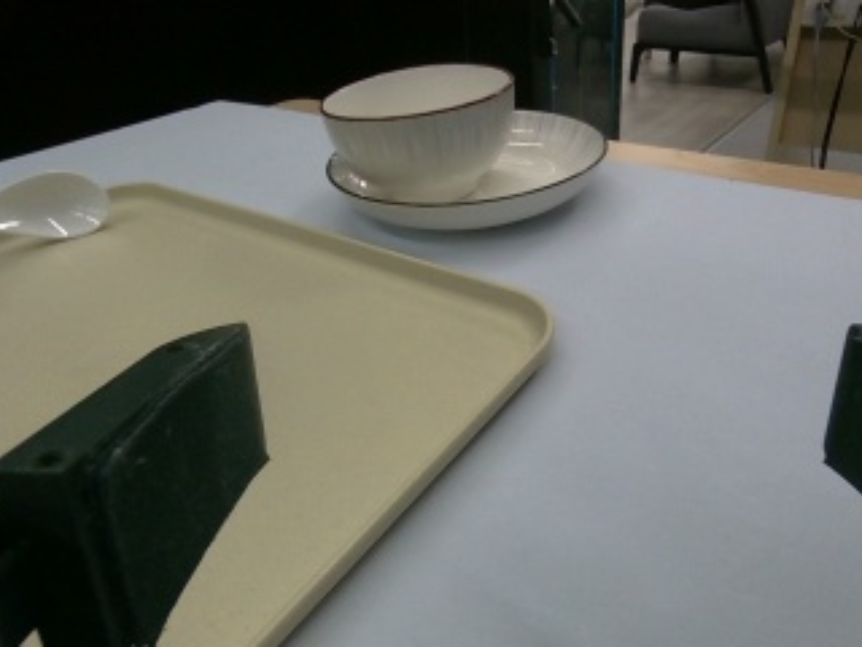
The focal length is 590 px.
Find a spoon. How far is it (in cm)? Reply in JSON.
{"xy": [33, 203], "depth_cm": 37.0}
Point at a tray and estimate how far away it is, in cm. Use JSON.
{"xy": [386, 289], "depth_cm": 29.9}
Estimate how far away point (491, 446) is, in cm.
20.9
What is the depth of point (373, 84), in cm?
38.7
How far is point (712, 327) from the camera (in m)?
0.257
